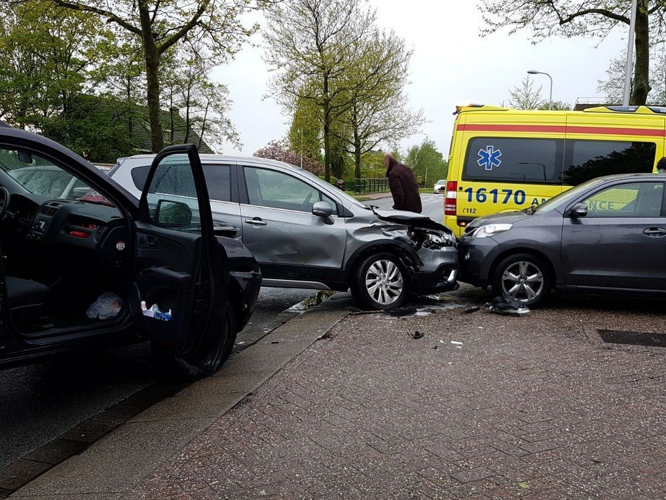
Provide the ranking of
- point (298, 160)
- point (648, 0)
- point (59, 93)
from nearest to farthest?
point (648, 0)
point (59, 93)
point (298, 160)

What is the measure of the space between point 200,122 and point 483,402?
4327 cm

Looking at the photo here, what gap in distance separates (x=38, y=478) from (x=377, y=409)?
6.33ft

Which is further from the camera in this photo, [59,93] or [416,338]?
[59,93]

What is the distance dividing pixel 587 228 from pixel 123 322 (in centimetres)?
511

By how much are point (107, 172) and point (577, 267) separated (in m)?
5.44

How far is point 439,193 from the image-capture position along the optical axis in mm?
56256

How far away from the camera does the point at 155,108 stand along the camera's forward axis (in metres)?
17.9

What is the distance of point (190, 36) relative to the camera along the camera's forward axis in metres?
19.0

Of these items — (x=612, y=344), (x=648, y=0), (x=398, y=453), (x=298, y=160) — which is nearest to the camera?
(x=398, y=453)

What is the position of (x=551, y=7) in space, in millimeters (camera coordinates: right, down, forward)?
(7467, -8295, 20674)

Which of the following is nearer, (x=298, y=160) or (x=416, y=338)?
(x=416, y=338)

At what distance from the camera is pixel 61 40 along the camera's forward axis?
112 ft

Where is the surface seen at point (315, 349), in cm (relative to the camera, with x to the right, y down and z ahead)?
(-15, 85, 516)

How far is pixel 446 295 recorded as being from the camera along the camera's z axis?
795cm

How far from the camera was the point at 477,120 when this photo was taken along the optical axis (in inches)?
389

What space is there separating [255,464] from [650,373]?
318cm

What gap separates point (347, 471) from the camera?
3.05 meters

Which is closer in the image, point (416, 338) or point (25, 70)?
point (416, 338)

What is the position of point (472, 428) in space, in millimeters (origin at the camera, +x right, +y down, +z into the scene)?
(814, 1044, 3531)

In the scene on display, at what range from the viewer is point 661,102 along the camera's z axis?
1971 inches

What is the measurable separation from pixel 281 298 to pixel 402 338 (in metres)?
2.80

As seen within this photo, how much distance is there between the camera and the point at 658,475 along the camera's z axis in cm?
299
